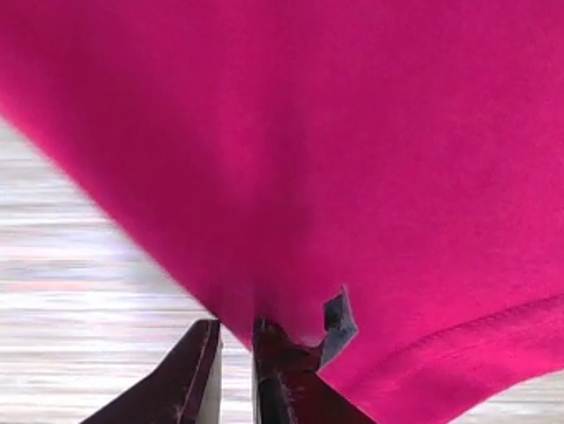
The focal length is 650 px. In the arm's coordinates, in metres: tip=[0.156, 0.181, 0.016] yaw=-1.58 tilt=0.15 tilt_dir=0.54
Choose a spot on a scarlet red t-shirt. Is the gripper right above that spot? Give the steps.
Scarlet red t-shirt: pixel (467, 93)
Spot straight below the gripper: (238, 308)
Offset right in the picture: about 0.040 m
Offset up in the picture: about 0.058 m
Picture right, in the arm's axes = (cos(yaw), sin(yaw)) = (cos(-1.58), sin(-1.58)) = (-0.009, -1.000)
Picture up, in the arm's axes = (-sin(yaw), cos(yaw)) = (1.000, -0.009)
Move = offset right * picture right + offset up * picture up = 0.040 * (-0.009, -1.000) + 0.058 * (1.000, -0.009) = (0.058, -0.041) m
Goal = tip + move = (0.156, 0.181) + (0.058, -0.041) = (0.214, 0.140) m
Length of the move = sqrt(0.058^2 + (-0.041)^2) = 0.071 m
Lined up (within 0.02 m)? 0.071 >= 0.02, so no
